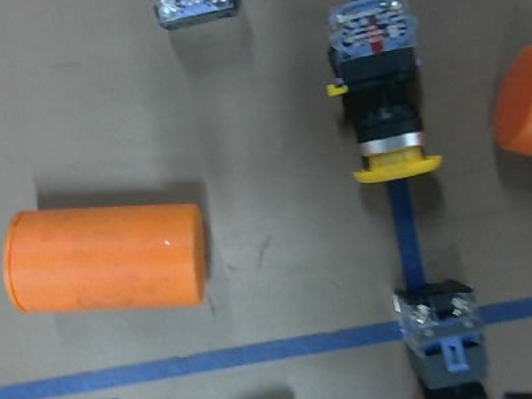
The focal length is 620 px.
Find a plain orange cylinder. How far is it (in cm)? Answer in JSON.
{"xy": [133, 255], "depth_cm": 25.9}
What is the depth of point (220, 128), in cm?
29.6
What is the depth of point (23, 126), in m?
0.296
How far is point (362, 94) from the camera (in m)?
0.270
